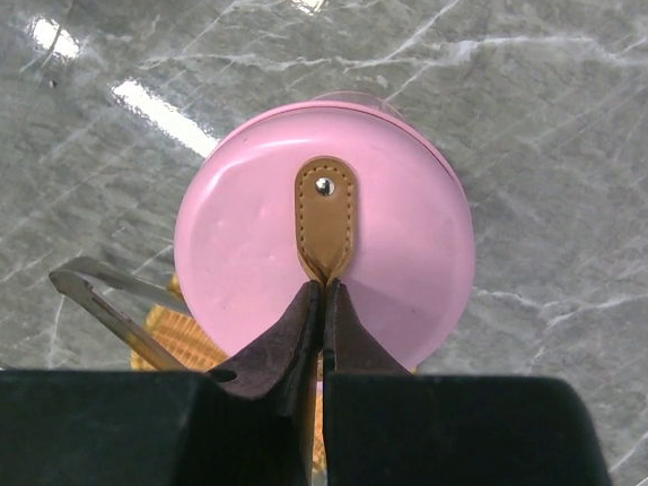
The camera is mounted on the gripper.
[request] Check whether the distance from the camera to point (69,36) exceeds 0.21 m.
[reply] yes
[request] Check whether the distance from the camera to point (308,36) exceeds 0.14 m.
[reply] yes
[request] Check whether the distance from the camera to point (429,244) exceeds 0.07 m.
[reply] yes
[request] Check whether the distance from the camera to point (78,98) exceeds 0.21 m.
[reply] yes
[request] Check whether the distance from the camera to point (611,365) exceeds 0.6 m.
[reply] no
